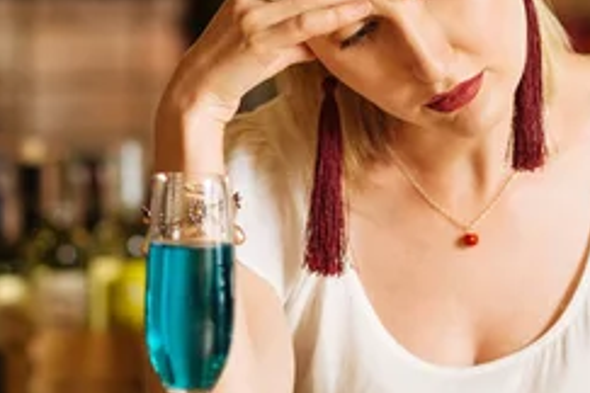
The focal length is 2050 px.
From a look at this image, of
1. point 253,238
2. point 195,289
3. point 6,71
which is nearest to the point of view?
point 195,289

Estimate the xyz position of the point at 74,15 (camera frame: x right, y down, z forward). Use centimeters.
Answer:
(-41, -34, 385)

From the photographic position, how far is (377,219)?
71.9 inches

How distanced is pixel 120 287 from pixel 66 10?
3.58 feet

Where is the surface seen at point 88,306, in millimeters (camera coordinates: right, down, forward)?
(-288, 154, 2862)

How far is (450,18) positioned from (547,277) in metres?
0.31

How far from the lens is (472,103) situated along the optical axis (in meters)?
1.67

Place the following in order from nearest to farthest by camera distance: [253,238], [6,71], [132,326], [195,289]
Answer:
[195,289] < [253,238] < [132,326] < [6,71]

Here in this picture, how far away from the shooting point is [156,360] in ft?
4.32

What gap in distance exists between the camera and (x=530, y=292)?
1798 mm

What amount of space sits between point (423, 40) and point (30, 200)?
60.0 inches

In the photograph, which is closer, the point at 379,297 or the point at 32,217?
the point at 379,297

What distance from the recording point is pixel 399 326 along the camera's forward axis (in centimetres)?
178

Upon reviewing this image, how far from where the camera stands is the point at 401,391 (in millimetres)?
1739

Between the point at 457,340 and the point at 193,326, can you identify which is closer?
the point at 193,326

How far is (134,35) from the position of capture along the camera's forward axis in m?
3.87

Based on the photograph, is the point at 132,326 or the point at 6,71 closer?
the point at 132,326

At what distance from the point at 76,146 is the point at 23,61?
0.19 metres

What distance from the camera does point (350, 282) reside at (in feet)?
5.82

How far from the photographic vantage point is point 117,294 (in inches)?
113

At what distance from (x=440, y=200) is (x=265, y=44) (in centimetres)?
34

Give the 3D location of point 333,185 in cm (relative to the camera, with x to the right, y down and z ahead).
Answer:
(3, -1, 177)

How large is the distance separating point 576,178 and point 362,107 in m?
0.20
